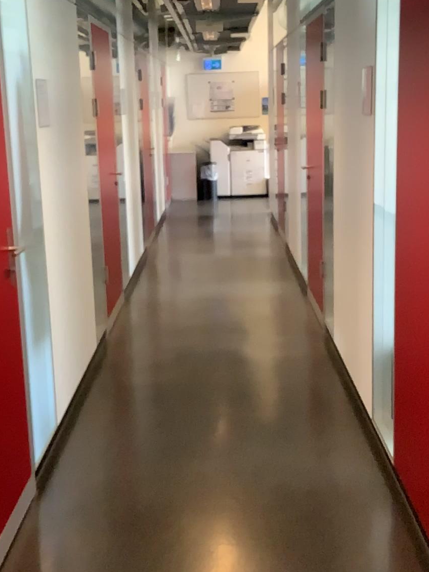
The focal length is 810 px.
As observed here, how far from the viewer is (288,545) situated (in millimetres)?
2954

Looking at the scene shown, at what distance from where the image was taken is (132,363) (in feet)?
16.3

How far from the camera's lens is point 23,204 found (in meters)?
3.43

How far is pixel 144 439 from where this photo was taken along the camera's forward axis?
3881mm

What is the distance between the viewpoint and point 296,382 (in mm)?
4555

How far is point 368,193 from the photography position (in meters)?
3.74

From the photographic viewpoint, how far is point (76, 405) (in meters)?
4.34

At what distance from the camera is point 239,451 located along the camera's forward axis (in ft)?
12.2

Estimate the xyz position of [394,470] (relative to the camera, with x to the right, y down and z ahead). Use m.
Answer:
(0.75, 0.76, 3.42)

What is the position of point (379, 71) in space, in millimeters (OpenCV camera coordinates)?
(706, -916, 3443)

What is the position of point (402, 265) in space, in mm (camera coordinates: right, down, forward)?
(670, -75, 2907)

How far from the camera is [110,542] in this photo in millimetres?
3005
